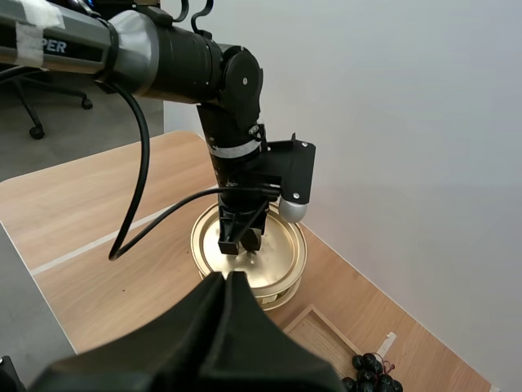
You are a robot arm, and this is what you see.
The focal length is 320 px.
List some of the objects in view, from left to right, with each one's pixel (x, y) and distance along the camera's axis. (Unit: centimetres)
- black office chair: [37, 132]; 166.1 cm
- wooden tray: [311, 329]; 50.1 cm

